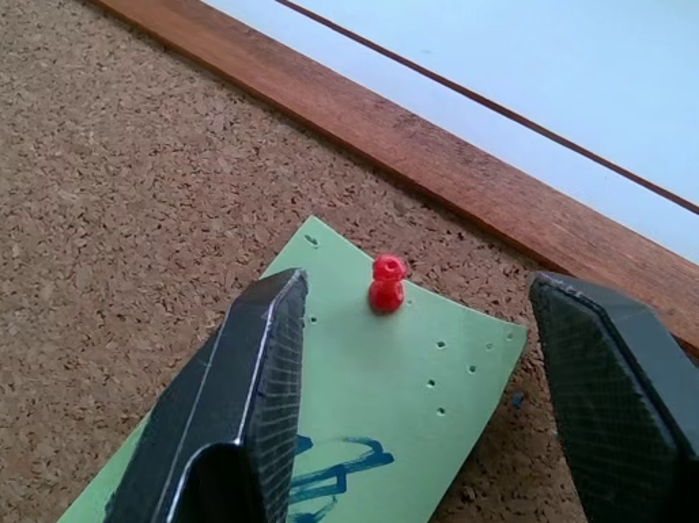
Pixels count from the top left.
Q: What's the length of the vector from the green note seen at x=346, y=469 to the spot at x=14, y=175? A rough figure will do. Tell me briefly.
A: That's roughly 10 cm.
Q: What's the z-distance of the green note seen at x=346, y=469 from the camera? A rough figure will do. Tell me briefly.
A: Looks like 10 cm.
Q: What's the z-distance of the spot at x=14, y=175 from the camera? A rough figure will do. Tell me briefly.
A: Maybe 12 cm.
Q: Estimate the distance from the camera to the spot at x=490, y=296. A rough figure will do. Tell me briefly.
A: It's roughly 11 cm from the lens.
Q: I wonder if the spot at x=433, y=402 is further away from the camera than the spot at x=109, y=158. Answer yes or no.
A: No.
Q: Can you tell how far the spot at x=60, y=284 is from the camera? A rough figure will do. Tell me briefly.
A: I'd say 11 cm.
